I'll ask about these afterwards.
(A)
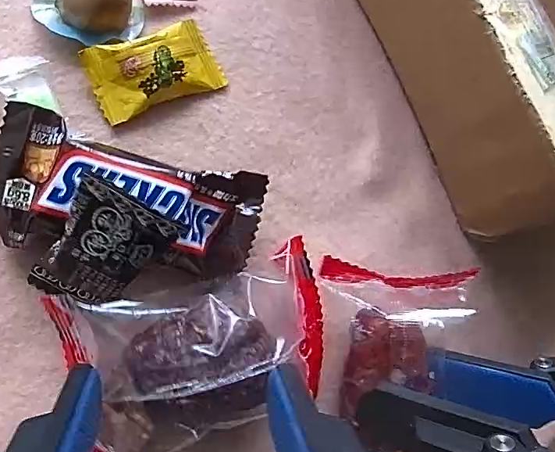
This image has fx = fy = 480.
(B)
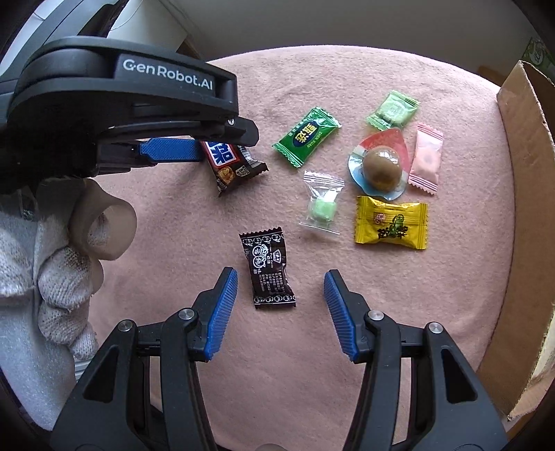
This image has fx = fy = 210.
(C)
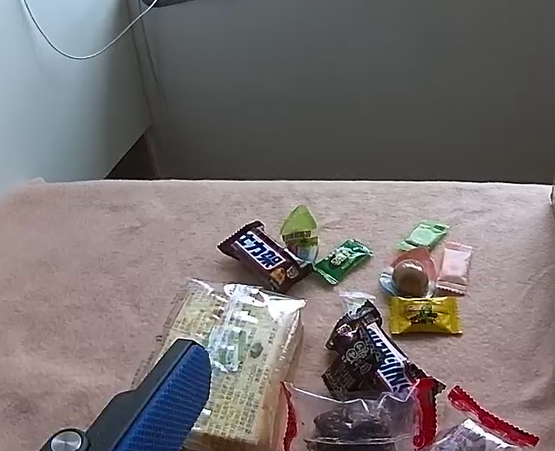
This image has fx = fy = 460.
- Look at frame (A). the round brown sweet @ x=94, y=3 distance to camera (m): 0.14
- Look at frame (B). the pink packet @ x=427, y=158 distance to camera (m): 0.11
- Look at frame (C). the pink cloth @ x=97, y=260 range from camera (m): 0.40
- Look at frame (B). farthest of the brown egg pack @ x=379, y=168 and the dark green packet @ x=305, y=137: dark green packet
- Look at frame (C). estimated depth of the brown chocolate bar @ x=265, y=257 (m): 0.34
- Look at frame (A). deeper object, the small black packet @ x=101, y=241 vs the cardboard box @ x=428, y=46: cardboard box
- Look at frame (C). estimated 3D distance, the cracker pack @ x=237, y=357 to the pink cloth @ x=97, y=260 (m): 0.21
